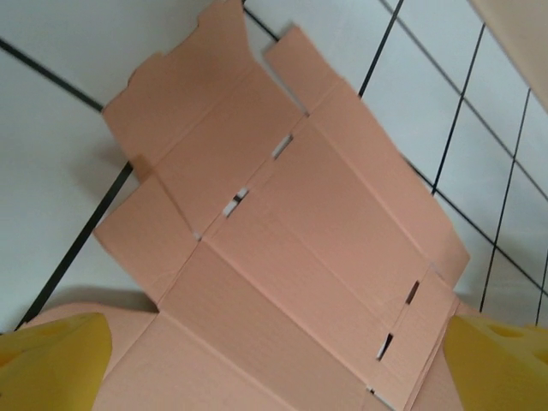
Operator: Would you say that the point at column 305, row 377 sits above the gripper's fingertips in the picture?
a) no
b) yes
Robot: a
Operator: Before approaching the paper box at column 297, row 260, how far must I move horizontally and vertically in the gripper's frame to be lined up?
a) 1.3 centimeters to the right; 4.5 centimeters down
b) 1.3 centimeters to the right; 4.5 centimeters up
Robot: a
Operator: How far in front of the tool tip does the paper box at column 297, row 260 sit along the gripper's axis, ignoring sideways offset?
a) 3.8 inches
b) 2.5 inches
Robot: a
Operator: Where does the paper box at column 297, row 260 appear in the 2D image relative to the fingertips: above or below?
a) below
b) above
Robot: b
